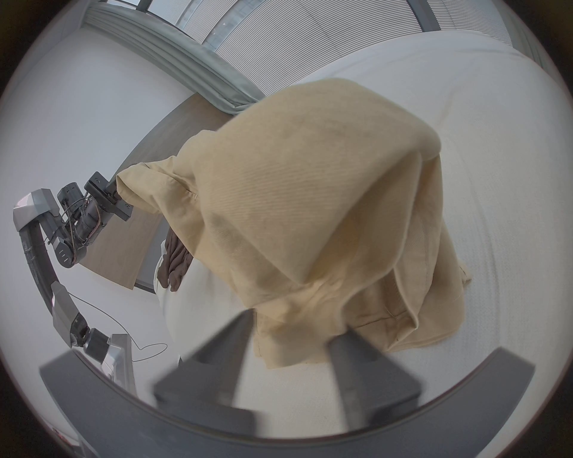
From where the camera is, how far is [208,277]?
0.889 feet

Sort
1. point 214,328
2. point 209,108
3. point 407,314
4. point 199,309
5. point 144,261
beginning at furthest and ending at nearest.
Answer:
1. point 209,108
2. point 144,261
3. point 199,309
4. point 214,328
5. point 407,314

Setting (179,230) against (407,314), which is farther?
(179,230)

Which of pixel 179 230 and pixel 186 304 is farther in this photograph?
pixel 186 304

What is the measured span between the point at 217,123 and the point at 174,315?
4.250 ft

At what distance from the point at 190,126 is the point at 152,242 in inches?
32.59

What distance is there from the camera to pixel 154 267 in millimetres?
693

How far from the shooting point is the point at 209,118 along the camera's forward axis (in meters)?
0.958

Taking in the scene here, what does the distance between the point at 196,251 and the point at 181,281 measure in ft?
0.910

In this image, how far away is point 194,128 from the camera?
88.8 centimetres

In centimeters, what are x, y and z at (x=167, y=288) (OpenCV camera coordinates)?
(-40.9, 20.1, 43.5)

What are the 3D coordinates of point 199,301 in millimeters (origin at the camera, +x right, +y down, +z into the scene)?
(-165, 136, 256)

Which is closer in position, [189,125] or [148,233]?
[148,233]

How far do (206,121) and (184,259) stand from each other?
1116 mm

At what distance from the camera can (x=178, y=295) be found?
346 millimetres

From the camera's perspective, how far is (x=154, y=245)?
2.305ft

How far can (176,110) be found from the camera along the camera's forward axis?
0.782m

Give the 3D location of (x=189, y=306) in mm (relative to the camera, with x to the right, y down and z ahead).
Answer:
(-208, 163, 277)

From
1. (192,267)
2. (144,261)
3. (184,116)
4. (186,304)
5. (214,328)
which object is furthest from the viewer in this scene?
(184,116)

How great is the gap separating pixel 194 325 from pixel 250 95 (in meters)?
1.403

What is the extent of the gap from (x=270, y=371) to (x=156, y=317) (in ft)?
3.295

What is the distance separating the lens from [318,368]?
0.096 m

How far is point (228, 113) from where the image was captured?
102.1cm
